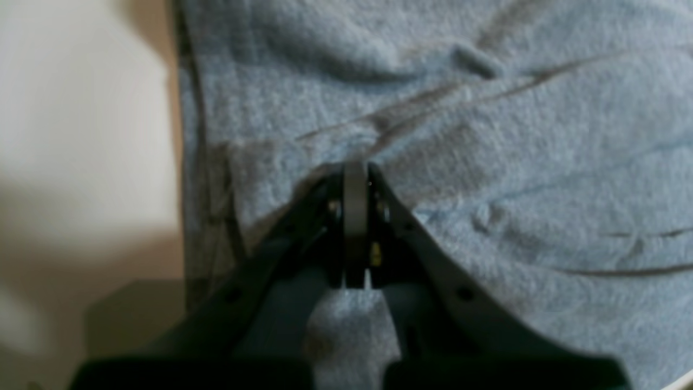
How far from the camera would you say pixel (158, 78) is?
A) 61 millimeters
B) 104 millimeters
B)
Work out which of pixel (274, 36) and pixel (240, 339) is closer to the camera.
A) pixel (274, 36)
B) pixel (240, 339)
B)
Give me the range from the camera to pixel (185, 57).
A) 65 millimeters
B) 106 millimeters
C) 40 millimeters
D) 173 millimeters
B)
Work out how far pixel (13, 108) is from the camera's viewpoint.
A) 195 millimeters
B) 816 millimeters
C) 399 millimeters
D) 96 millimeters
D)
How far does pixel (136, 249) lie from the point of view of this shot?
A) 103 millimeters
B) 200 millimeters
A)
